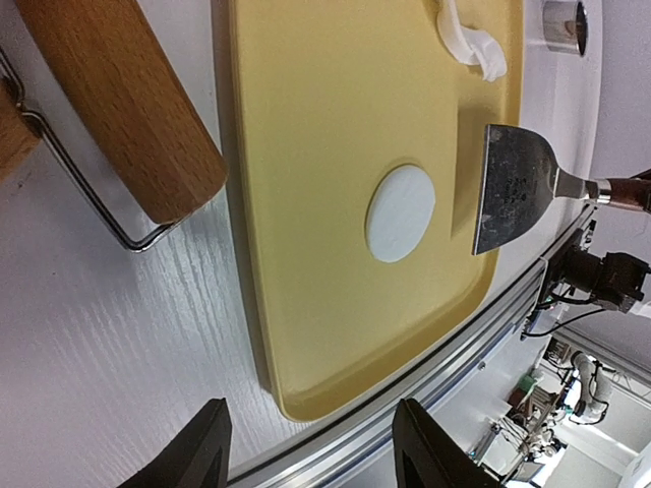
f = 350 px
| the surface at (509, 177) range from camera | 7.8 inches |
| distance camera to the surface at (131, 324) | 4.7 inches |
| excess range of the surface at (414, 322) relative to the surface at (432, 205) | 1.6 inches |
| excess range of the surface at (492, 197) relative to the rolling pin @ (113, 102) | 5.2 inches |
| the rolling pin @ (113, 102) to the surface at (155, 388) straight line | 4.8 inches |
| the surface at (36, 261) / the surface at (414, 322) distance | 9.1 inches |
